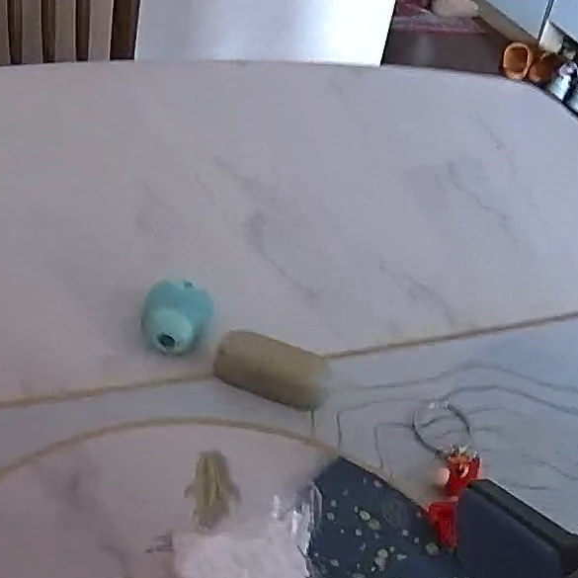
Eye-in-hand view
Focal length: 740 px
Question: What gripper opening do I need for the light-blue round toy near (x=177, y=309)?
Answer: I'd say 30 mm.

